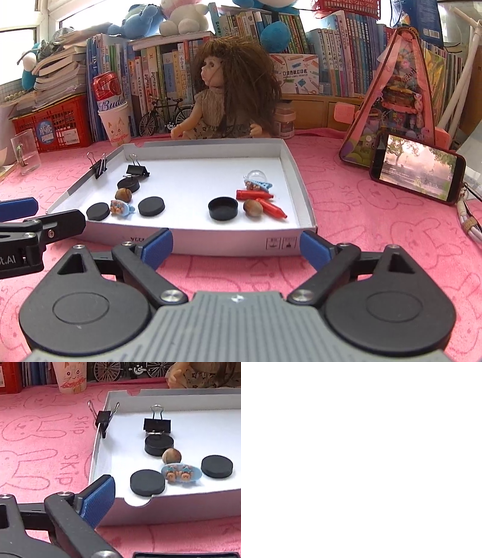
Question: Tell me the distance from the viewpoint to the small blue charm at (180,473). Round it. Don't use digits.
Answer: twenty-six centimetres

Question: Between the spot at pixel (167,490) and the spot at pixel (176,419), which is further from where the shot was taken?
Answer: the spot at pixel (176,419)

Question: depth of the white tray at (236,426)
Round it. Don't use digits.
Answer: thirty-five centimetres

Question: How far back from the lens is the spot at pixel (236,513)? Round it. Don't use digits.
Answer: twenty-one centimetres

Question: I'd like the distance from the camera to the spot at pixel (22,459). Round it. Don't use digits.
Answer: thirty-two centimetres

